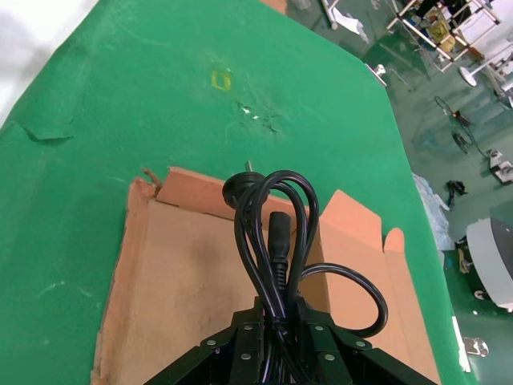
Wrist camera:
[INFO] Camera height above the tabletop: 303 millimetres.
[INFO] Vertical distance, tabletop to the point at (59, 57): 26 millimetres.
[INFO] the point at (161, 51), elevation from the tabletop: 0 millimetres.
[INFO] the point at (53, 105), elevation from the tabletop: 24 millimetres.
